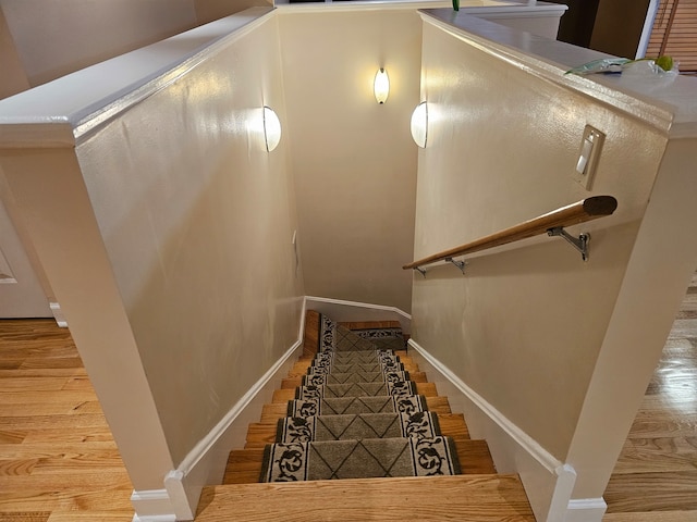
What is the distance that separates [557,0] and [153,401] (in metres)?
5.32

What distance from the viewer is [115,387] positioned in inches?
50.6

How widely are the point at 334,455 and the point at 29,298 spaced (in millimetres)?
2138

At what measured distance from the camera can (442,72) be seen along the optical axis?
8.06 ft

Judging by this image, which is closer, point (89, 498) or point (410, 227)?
point (89, 498)

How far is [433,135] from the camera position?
273 cm

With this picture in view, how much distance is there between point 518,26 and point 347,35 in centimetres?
131

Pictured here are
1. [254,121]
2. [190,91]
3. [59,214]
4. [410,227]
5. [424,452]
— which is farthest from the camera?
[410,227]

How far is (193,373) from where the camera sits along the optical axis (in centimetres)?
158

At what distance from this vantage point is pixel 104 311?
3.74 ft

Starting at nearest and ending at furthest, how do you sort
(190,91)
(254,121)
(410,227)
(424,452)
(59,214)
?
1. (59,214)
2. (190,91)
3. (424,452)
4. (254,121)
5. (410,227)

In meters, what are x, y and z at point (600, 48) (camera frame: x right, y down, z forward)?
(2.52, -2.13, 4.70)

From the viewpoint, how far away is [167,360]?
1.38m

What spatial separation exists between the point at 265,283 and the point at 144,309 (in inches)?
59.4

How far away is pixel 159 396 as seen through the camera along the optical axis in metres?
1.35

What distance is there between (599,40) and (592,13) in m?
0.30

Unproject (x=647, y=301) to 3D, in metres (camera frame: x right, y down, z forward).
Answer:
(0.69, 0.09, 1.08)

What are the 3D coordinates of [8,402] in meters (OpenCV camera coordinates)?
(-1.68, 0.70, 2.32)

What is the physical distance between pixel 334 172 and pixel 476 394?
2608 millimetres

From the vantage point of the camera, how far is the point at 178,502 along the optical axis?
153 centimetres

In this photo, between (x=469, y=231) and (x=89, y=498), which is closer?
(x=89, y=498)

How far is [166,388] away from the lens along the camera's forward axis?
1386 mm

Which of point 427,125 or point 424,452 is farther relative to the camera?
point 427,125
